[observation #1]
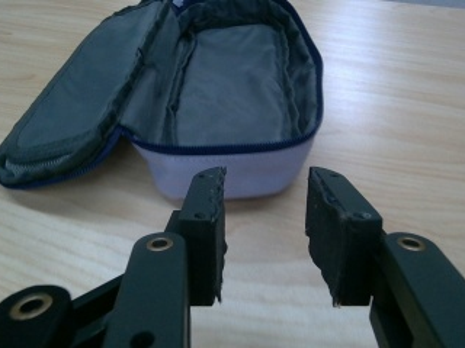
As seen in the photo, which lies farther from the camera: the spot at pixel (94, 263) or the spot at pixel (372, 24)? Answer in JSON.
{"value": "spot at pixel (372, 24)"}
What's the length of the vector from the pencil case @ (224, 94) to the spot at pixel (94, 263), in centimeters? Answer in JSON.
{"value_cm": 16.2}
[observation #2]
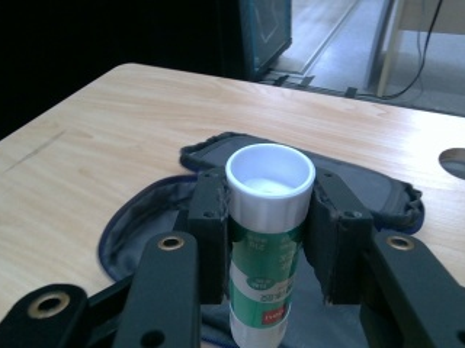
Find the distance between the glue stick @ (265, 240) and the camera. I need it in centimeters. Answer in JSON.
{"value_cm": 9.0}
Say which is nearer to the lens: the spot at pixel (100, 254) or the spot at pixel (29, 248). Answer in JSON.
{"value": "spot at pixel (100, 254)"}
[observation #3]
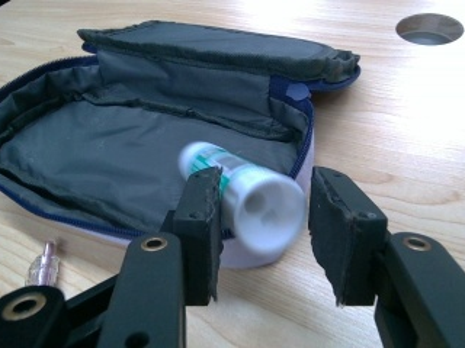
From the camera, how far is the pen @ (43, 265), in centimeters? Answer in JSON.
{"value_cm": 17.5}
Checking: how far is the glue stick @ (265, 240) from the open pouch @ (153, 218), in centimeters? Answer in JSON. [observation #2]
{"value_cm": 21.8}
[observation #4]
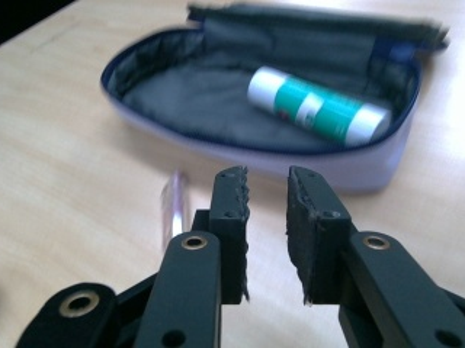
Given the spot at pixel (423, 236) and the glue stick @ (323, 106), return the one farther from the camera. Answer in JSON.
{"value": "glue stick @ (323, 106)"}
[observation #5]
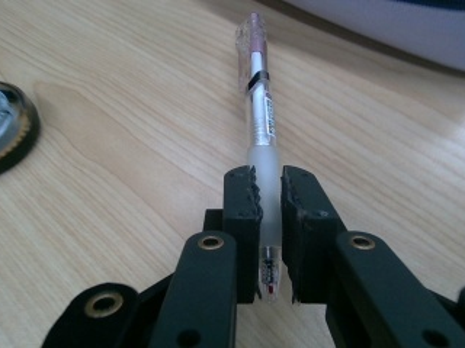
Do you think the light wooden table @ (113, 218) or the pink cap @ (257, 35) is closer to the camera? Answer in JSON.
{"value": "light wooden table"}
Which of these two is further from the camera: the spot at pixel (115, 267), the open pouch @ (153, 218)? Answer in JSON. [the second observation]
{"value": "open pouch @ (153, 218)"}
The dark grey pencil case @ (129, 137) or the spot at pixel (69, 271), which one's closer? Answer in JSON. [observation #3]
{"value": "spot at pixel (69, 271)"}
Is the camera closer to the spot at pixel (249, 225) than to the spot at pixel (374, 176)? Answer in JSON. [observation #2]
{"value": true}
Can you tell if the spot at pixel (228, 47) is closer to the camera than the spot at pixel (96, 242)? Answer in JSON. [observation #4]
{"value": false}
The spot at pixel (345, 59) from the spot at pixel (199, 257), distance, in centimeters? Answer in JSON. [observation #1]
{"value_cm": 28.5}
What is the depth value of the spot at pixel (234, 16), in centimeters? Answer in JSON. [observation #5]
{"value_cm": 19.8}
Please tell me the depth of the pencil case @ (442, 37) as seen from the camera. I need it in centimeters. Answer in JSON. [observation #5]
{"value_cm": 14.8}
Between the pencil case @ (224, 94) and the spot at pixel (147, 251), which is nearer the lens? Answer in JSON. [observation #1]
{"value": "spot at pixel (147, 251)"}
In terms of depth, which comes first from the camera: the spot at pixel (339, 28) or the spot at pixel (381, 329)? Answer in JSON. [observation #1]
{"value": "spot at pixel (381, 329)"}
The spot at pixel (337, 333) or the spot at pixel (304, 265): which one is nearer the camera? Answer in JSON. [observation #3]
{"value": "spot at pixel (337, 333)"}
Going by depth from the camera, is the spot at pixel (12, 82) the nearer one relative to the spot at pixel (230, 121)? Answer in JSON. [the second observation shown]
{"value": false}
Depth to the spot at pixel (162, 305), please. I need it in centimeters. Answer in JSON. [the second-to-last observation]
{"value_cm": 5.3}
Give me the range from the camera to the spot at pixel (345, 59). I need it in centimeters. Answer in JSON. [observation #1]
{"value_cm": 30.1}
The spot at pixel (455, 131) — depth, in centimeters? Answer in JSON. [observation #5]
{"value_cm": 14.2}
